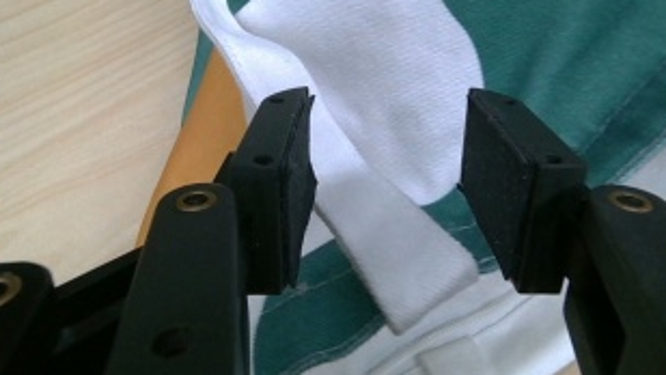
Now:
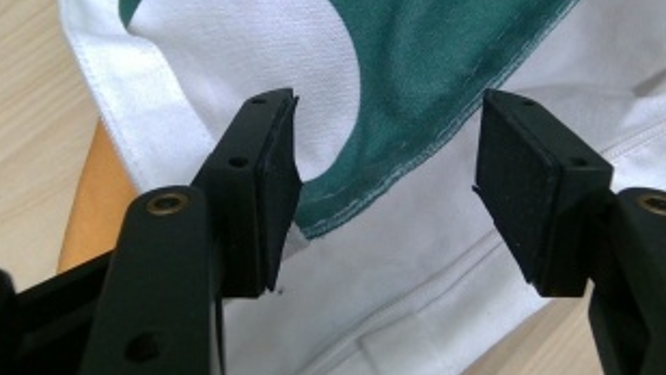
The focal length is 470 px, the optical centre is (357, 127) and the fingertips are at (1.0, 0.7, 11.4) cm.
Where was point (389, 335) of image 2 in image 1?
[446, 355]
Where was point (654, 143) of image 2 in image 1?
out of view
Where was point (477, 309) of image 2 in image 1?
[531, 341]
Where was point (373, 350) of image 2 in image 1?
[432, 368]
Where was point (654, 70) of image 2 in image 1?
out of view
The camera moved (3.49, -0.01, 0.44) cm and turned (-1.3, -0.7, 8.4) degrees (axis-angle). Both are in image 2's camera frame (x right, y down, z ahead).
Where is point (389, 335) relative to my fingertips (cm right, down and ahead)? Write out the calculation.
Same point in image 1: (446, 355)
Lens distortion: small
Corrected for the turn = (446, 355) rotated by (1.3, 0.7, -8.4) degrees = (482, 327)
Shift in x = 482 - 389 = 93 px
Pixels from centre = 482 - 357 = 125 px
Depth = (focal length × move right - pixels from centre × move ahead) / shift = (470 × 3.49 - 125 × 0.44) / 93 = (1640.3 - 55) / 93 = 1585.3 / 93 = 17.0 cm
Right of the camera = (x - centre x) × depth / focal length = (389 - 357) × 17.0 / 470 = 1.2 cm
Down from the camera = (y - centre y) × depth / focal length = (335 - 127) × 17.0 / 470 = 7.5 cm
Offset = (right, down, depth) - fingertips = (1.2, 7.5, 17.0) - (1.0, 0.7, 11.4) = (0.2, 6.8, 5.6) cm
Between the fingers? no
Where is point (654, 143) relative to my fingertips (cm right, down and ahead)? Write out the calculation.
Same point in image 1: out of view, so can't triangulate
Depth by eye ≈ 20.0 cm
Right of the camera = (x - centre x) × depth / focal length = (654 - 357) × 20.0 / 470 = 12.6 cm
Down from the camera = (y - centre y) × depth / focal length = (143 - 127) × 20.0 / 470 = 0.7 cm
Offset = (right, down, depth) - fingertips = (12.6, 0.7, 20.0) - (1.0, 0.7, 11.4) = (11.6, 0.0, 8.6) cm
Between the fingers? no
